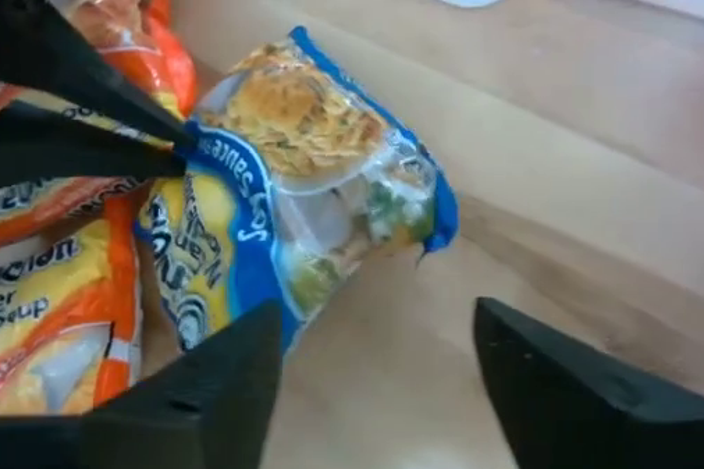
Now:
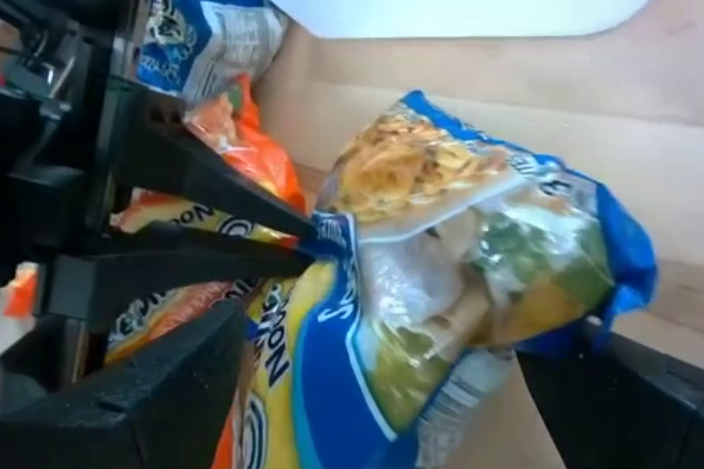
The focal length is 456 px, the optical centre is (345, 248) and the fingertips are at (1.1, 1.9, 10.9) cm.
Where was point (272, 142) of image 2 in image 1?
[178, 46]
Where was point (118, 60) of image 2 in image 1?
out of view
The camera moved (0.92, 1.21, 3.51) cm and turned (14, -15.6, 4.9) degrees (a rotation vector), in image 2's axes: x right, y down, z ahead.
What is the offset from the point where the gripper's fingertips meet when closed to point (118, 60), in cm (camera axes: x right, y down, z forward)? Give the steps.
Match in image 1: out of view, so can't triangulate
Depth by eye ~ 14.0 cm
Right of the camera = (x - centre x) * depth / focal length = (118 - 345) * 14.0 / 456 = -7.0 cm
Down from the camera = (y - centre y) * depth / focal length = (60 - 248) * 14.0 / 456 = -5.8 cm
From the fingertips = (right, down, depth) - fingertips = (-7.0, -5.8, 14.0) - (1.1, 1.9, 10.9) = (-8.1, -7.7, 3.1) cm
If I closed now, would that point be between the fingertips? no
